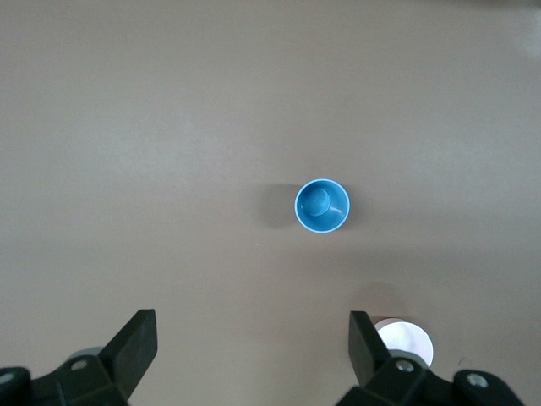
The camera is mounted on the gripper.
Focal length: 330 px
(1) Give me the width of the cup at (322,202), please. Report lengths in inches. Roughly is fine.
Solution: around 4 in
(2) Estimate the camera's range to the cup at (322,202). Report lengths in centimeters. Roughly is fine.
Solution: around 60 cm
